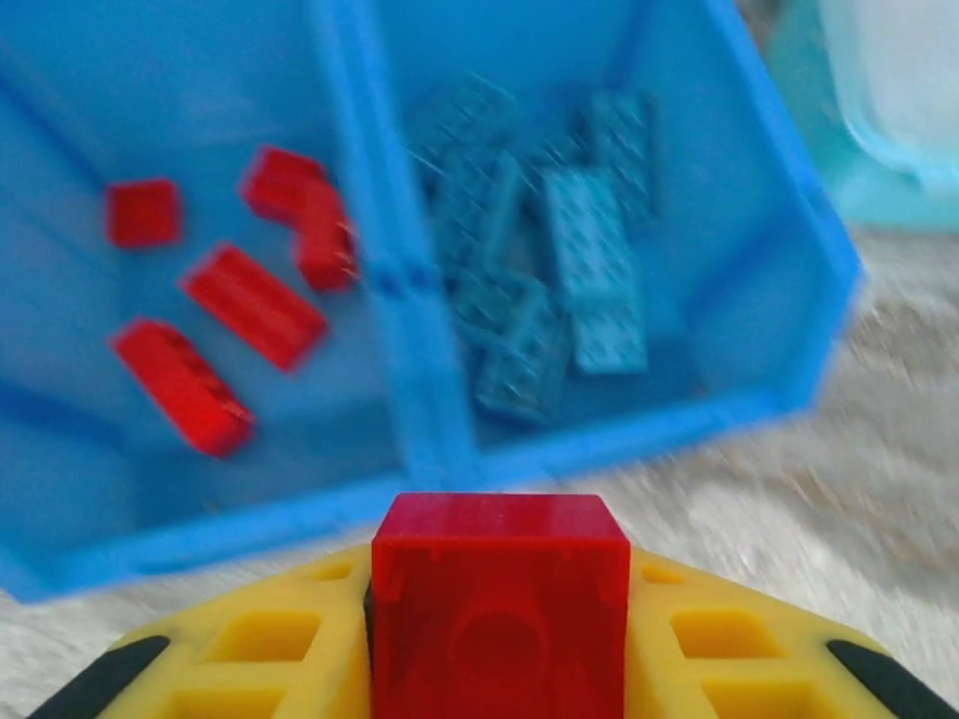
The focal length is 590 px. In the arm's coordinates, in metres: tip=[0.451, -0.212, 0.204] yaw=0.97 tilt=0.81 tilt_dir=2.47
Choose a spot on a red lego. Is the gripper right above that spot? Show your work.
Red lego: at (498, 575)
Where the gripper would land: (495, 581)
Gap right in the image ≈ -0.001 m
Gap up in the image ≈ 0.000 m
Image right, in the arm's axes = (cos(yaw), sin(yaw)) = (cos(0.97), sin(0.97)) = (0.565, 0.825)
Image up, in the arm's axes = (-sin(yaw), cos(yaw)) = (-0.825, 0.565)
Move = gap right × image right + gap up × image up = -0.001 × (0.565, 0.825) + 0.000 × (-0.825, 0.565) = (-0.001, -0.001) m
Goal = tip + move = (0.451, -0.212) + (-0.001, -0.001) = (0.450, -0.213) m
Distance to move = √((-0.001)² + (-0.001)²) = 0.001 m
Lined up (within 0.02 m)? 0.001 < 0.02, so yes
